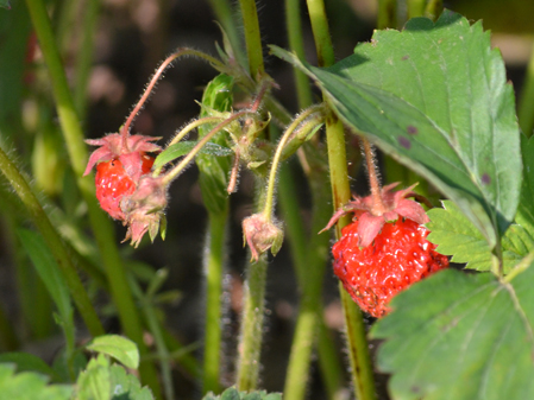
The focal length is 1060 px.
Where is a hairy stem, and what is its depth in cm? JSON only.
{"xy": [213, 300], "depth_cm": 24.0}
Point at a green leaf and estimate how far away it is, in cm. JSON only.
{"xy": [435, 110], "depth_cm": 18.6}
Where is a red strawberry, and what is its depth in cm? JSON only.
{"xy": [384, 249], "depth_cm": 19.7}
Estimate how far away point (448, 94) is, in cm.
18.8
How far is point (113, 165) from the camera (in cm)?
20.3
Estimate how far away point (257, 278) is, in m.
0.23
